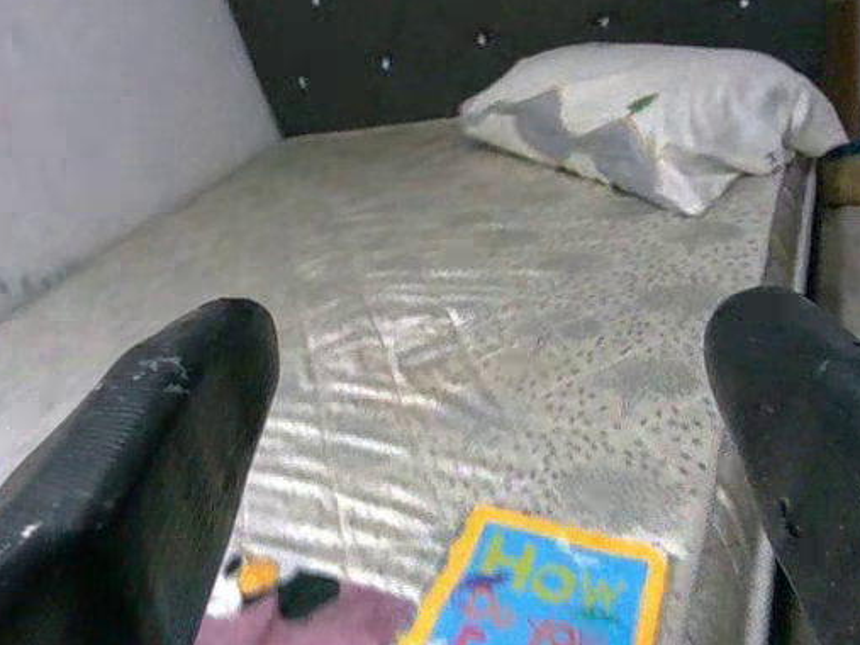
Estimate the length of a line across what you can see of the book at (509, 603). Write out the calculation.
Actual span ≈ 15.9 cm
Edge pixels: (421, 603), (662, 603)
Span in pixels = 662 - 421 = 241 px
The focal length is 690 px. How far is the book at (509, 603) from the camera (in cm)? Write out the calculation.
Depth = focal length · actual span / span in pixels = 690 · 15.9 / 241 = 45.5 cm
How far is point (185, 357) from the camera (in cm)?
7.7
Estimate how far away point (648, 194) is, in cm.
95.0
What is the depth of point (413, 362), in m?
0.775
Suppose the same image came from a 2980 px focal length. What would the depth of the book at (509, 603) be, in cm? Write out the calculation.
Depth = focal length · actual span / span in pixels = 2980 · 15.9 / 241 = 196.6 cm
